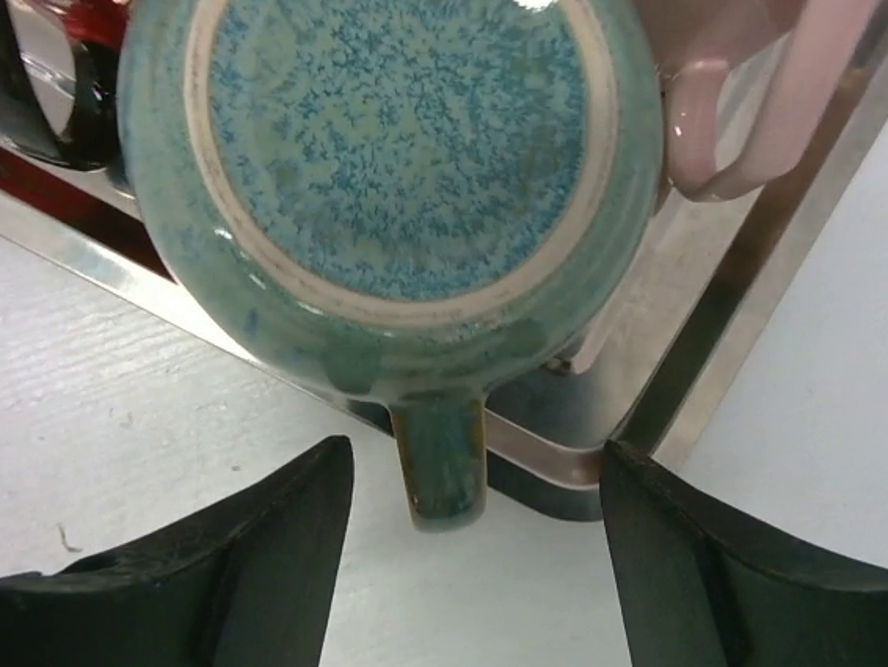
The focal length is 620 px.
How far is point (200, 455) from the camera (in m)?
0.186
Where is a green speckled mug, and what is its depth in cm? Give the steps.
Pixel: (399, 192)
Opposite edges: (165, 262), (629, 262)
Apparent size = 629 − 165 = 464 px
True size ≈ 8.7 cm
Distance from the camera = focal length × true size / apparent size = 620 × 8.7 / 464 = 11.6 cm
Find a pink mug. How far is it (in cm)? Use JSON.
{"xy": [702, 40], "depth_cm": 15.7}
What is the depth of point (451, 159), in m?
0.107
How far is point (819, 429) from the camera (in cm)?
22.0
